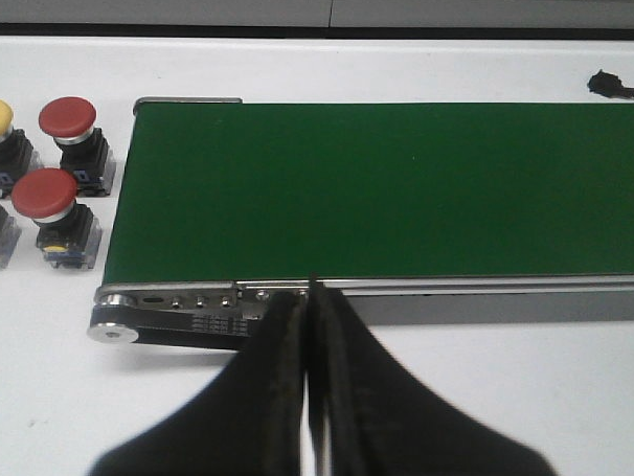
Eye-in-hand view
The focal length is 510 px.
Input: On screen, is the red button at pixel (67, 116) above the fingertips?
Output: yes
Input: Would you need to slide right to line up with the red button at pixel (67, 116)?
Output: no
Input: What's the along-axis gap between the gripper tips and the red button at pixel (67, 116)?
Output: around 27.4 centimetres
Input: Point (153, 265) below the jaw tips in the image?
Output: no
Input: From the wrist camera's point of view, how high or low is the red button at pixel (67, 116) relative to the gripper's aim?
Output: up by 0.3 centimetres
